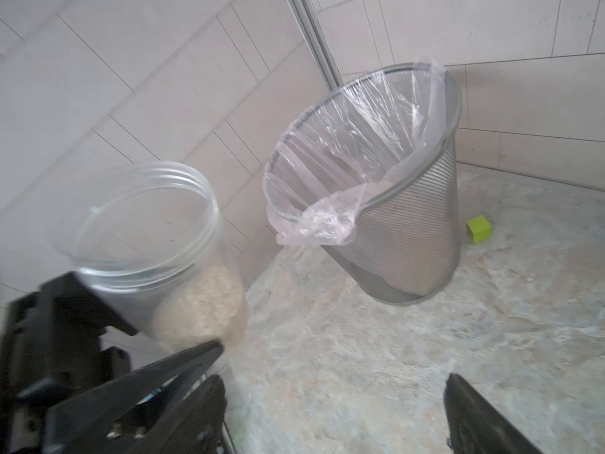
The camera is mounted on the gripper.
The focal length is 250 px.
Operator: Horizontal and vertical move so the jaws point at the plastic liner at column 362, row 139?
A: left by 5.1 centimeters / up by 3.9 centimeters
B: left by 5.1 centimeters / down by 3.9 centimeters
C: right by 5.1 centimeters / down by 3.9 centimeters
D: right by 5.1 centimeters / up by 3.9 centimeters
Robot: D: right by 5.1 centimeters / up by 3.9 centimeters
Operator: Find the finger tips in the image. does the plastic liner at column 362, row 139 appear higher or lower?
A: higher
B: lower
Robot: A: higher
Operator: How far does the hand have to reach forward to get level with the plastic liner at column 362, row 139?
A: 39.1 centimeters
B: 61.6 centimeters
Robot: A: 39.1 centimeters
